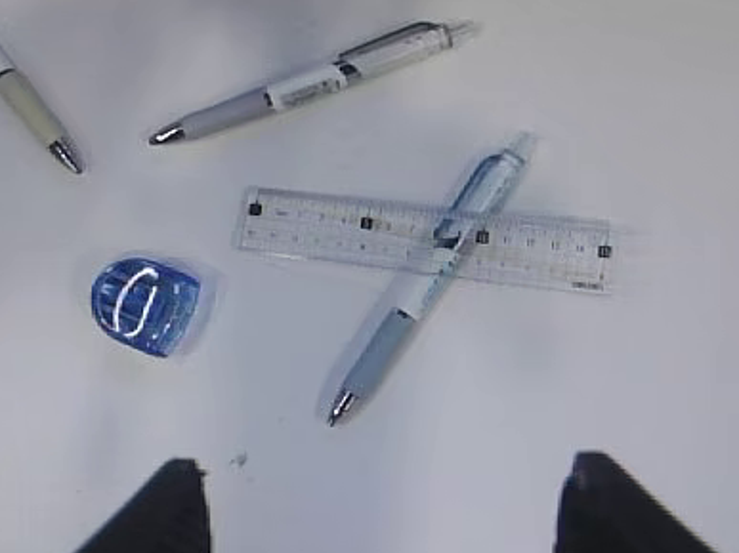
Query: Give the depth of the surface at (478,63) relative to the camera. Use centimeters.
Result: Approx. 41.1cm
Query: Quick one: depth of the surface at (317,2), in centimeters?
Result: Approx. 42.0cm
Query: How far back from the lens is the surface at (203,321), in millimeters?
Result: Approx. 401mm
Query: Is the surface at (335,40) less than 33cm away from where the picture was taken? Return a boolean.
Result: False
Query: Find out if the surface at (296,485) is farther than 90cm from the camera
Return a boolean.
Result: False
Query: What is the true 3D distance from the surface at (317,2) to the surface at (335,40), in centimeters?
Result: Approx. 2.0cm
